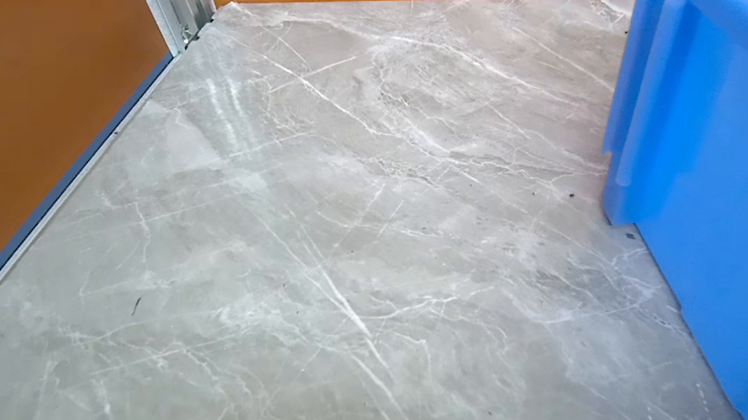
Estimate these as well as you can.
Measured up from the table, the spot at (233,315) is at 0 centimetres.
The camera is 18 centimetres above the table.
